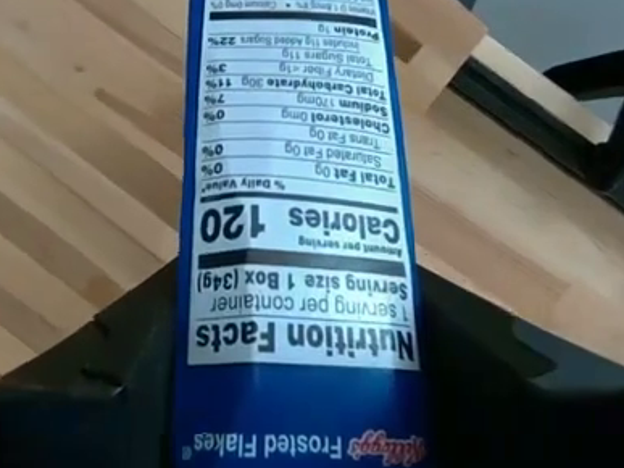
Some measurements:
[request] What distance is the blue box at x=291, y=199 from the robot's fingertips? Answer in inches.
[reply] 1.3 inches
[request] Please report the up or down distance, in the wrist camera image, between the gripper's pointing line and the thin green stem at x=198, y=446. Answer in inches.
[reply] I don't see any thin green stem in this image.
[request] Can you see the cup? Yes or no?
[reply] no
